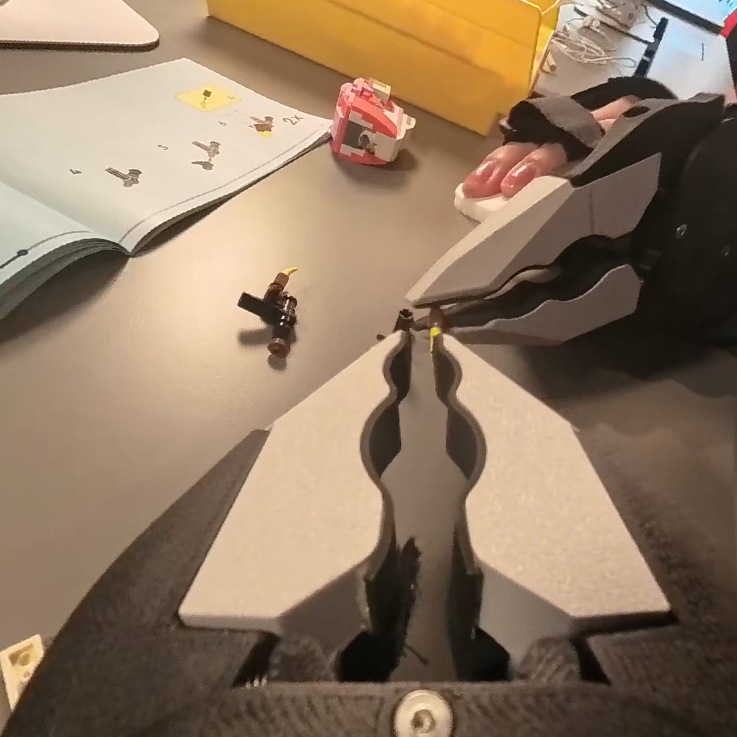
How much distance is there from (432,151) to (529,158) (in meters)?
0.226

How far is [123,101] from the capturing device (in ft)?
1.068

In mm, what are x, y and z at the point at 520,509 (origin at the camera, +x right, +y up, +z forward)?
(25, -23, 76)

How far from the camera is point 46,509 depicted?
159 millimetres

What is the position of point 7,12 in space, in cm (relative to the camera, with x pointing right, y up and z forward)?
(-22.7, 22.8, 36.2)

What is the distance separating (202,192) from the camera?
0.279m

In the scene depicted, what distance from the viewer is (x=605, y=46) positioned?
785mm

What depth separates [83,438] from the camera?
0.176 m

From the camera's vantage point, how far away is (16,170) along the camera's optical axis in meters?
0.253

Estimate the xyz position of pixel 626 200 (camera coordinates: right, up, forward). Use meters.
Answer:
(0.093, 0.060, 0.168)

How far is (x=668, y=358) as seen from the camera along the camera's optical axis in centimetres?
27.8

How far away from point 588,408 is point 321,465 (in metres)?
0.189

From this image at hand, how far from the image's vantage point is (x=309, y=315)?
0.238m

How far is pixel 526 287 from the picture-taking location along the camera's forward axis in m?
0.181

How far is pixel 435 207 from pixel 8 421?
0.258 metres
